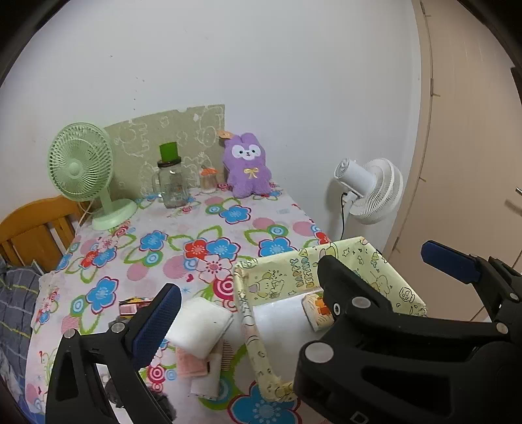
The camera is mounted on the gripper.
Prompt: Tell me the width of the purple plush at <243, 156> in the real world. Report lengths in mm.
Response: 119 millimeters.

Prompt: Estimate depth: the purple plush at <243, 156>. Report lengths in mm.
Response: 581 millimeters.

